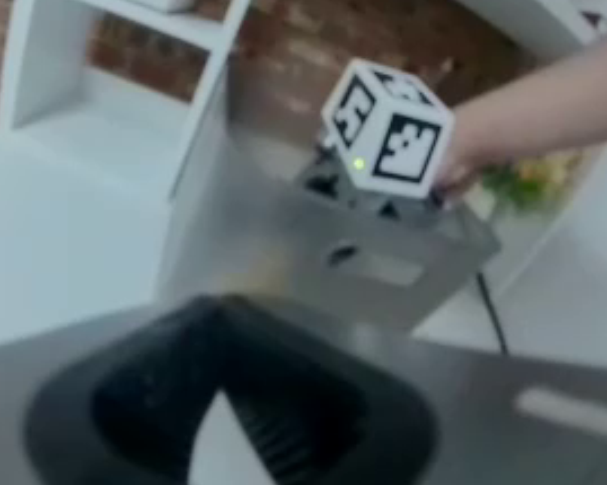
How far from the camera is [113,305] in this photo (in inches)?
12.76

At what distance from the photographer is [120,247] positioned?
37.6 cm

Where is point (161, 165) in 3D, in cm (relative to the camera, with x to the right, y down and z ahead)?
(-23.3, -12.0, 52.0)

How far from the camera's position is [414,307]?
0.294 meters

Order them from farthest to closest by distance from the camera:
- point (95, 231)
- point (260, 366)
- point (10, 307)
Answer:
point (95, 231) → point (10, 307) → point (260, 366)

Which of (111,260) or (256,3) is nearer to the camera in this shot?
(111,260)

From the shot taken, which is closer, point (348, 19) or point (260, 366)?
point (260, 366)

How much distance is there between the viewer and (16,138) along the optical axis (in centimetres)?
37.1

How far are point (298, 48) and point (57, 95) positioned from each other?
1.637 feet

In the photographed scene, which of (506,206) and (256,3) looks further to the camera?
(506,206)

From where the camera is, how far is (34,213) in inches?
12.92

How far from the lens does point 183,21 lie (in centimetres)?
35.4

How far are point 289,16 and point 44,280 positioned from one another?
0.633 m

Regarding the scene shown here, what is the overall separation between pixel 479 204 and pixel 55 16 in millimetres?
854

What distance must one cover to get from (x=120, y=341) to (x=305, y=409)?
0.045 m

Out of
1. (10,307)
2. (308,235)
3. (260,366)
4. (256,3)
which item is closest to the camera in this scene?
(260,366)

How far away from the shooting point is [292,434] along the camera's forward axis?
91 millimetres

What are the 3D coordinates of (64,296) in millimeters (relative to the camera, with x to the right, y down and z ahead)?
(-229, 68, 295)

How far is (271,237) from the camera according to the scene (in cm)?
20.7

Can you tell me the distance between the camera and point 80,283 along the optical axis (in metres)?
0.315

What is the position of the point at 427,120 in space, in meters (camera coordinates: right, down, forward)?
(0.090, -0.080, 0.231)

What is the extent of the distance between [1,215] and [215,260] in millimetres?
289

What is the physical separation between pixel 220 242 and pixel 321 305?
0.094 m
